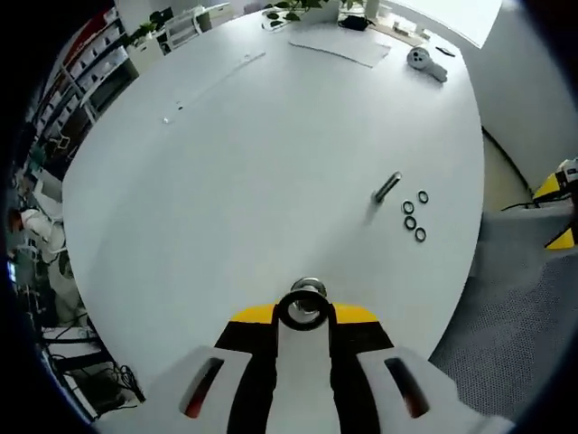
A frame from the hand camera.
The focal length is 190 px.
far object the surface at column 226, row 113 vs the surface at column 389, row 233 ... The surface at column 226, row 113
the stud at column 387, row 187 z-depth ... 19.5 centimeters
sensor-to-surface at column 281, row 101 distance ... 28.1 centimeters
